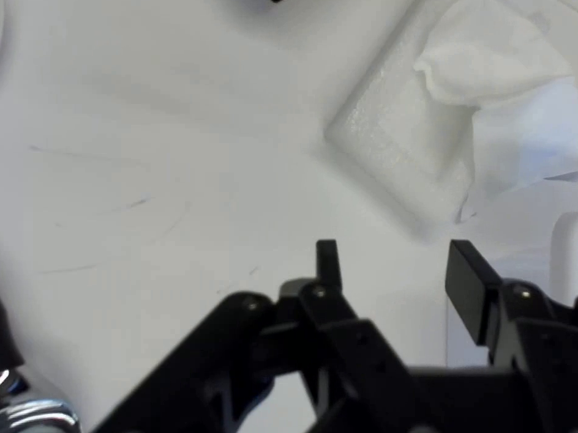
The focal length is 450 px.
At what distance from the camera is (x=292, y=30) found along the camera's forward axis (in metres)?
0.320

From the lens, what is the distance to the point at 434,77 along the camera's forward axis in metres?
0.352

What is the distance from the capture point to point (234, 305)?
11.7cm

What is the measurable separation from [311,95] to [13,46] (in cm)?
18.1

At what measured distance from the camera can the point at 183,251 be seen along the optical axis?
0.923 ft

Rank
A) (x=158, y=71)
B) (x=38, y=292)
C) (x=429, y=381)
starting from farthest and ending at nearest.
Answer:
(x=158, y=71), (x=38, y=292), (x=429, y=381)

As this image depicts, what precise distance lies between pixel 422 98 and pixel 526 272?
7.83 inches

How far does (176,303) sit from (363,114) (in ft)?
0.584

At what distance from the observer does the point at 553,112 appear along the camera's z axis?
385 millimetres

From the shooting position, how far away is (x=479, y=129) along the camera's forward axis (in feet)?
1.124

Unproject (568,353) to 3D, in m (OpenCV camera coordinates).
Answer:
(0.058, 0.028, 0.090)

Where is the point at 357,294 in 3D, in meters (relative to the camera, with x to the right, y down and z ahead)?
(0.052, 0.059, 0.335)

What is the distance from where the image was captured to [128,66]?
0.271 m

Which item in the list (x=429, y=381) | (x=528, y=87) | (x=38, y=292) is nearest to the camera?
(x=429, y=381)

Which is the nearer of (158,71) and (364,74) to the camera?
(158,71)

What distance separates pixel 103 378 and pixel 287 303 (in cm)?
18.0

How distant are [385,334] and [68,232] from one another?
23.1 cm

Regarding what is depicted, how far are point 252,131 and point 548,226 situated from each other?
1.035 ft

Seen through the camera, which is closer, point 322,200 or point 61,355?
point 61,355

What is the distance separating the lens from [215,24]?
11.60 inches

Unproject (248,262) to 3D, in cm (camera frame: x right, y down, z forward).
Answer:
(-2.6, 3.1, 29.9)

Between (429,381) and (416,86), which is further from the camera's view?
(416,86)

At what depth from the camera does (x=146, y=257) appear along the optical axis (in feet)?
0.891
